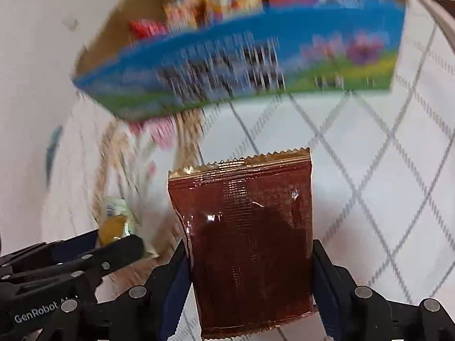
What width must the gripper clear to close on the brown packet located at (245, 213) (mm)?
That'd be about 54 millimeters.

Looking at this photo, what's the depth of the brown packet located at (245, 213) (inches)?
3.9 inches, roughly.

